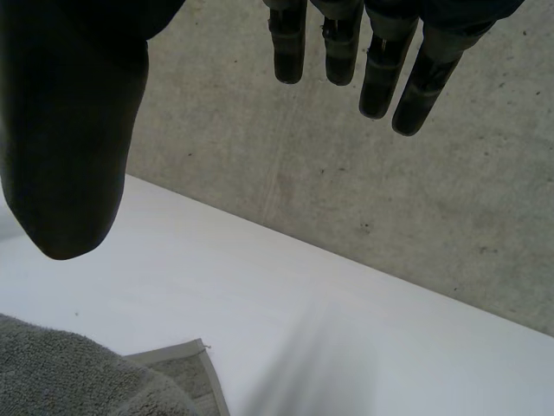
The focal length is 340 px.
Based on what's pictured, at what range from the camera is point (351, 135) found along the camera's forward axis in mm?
639

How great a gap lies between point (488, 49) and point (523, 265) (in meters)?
0.36

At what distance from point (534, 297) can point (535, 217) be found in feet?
0.46

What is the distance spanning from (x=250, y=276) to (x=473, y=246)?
39.4cm

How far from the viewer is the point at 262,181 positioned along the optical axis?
72.9cm

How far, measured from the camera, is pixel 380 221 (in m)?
0.65

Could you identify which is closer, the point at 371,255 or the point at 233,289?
the point at 233,289

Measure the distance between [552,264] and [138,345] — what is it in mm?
634

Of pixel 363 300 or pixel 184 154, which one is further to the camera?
pixel 184 154

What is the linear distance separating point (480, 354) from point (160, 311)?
0.46 m

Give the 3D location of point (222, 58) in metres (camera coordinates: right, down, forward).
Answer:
(-0.108, -0.305, 0.707)

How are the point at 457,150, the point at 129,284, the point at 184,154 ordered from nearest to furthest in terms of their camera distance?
1. the point at 129,284
2. the point at 457,150
3. the point at 184,154

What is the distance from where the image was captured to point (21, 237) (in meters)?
0.47

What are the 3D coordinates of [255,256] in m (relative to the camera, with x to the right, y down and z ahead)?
(-0.032, 0.091, 0.604)

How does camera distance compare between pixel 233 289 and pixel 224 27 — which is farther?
pixel 224 27

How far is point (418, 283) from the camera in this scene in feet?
2.11

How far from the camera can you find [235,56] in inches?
27.38

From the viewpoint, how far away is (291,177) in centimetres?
70.2

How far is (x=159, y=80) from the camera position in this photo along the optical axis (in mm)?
777

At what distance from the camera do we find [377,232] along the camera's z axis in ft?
2.15

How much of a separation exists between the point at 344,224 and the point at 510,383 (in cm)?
34.9

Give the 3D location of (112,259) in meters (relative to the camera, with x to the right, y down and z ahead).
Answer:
(-0.227, 0.076, 0.476)

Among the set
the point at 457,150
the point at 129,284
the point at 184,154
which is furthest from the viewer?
the point at 184,154
